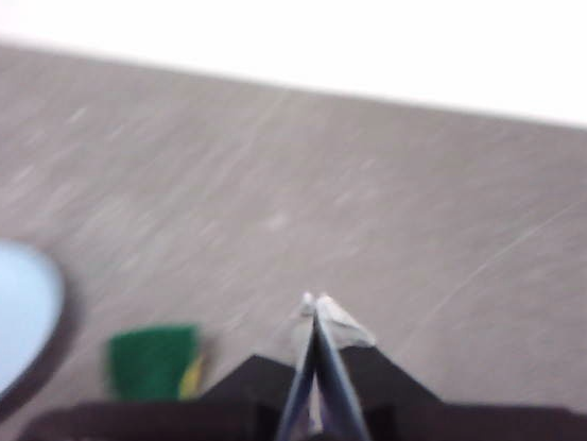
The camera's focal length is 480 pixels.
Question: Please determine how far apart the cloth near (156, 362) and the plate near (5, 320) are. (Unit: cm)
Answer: About 16.2 cm apart.

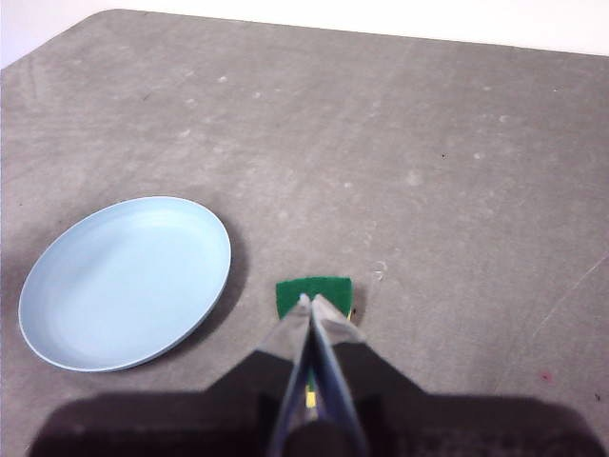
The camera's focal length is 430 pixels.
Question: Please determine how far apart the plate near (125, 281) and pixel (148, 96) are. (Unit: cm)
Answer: About 36.0 cm apart.

